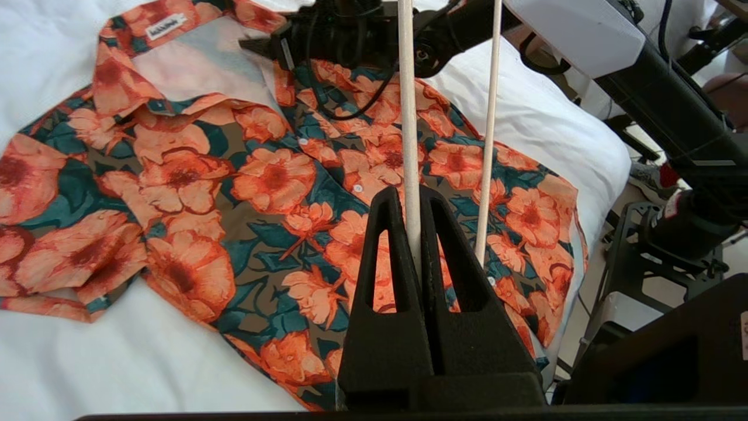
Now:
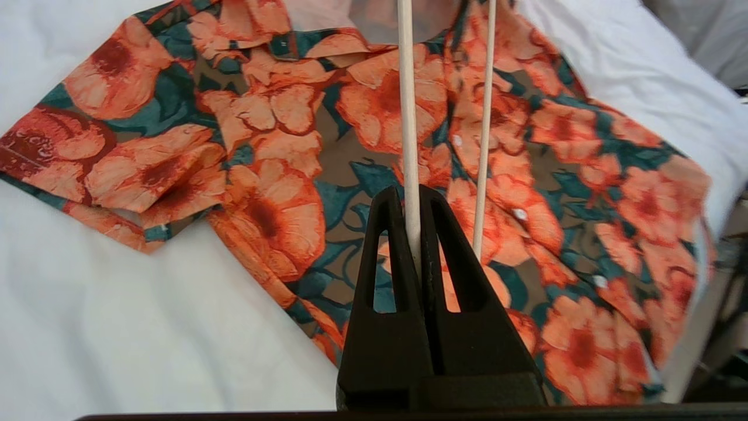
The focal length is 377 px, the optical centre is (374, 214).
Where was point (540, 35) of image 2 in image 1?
[432, 90]
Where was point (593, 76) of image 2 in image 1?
[480, 118]
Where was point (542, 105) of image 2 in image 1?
[435, 146]
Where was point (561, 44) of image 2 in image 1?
[451, 95]
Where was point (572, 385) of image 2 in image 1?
hidden
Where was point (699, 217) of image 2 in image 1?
[574, 222]
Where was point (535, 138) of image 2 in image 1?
[433, 172]
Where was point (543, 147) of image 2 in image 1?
[438, 179]
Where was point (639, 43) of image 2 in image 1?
[518, 88]
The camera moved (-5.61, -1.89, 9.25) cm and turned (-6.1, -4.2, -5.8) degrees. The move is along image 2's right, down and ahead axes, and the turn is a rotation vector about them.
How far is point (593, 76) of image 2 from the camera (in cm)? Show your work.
Same point in image 1: (480, 118)
Lens distortion: small
With the camera's turn undone = (480, 118) rotated by (6.1, 4.2, 5.8) degrees = (526, 84)
Parallax in x = 526 - 593 = -67 px
Pixels from centre = 526 - 374 = 152 px
Depth = (focal length * move right - pixels from centre * move ahead) / parallax = (377 * (-5.61) - 152 * 9.25) / (-67) = (-2114.97 - 1406) / (-67) = -3520.97 / (-67) = 52.6 cm
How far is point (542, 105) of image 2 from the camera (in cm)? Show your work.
Same point in image 1: (435, 146)
Lens distortion: small
With the camera's turn undone = (435, 146) rotated by (6.1, 4.2, 5.8) degrees = (475, 111)
Parallax in x = 475 - 542 = -67 px
Pixels from centre = 475 - 374 = 101 px
Depth = (focal length * move right - pixels from centre * move ahead) / parallax = (377 * (-5.61) - 101 * 9.25) / (-67) = (-2114.97 - 934.25) / (-67) = -3049.22 / (-67) = 45.5 cm
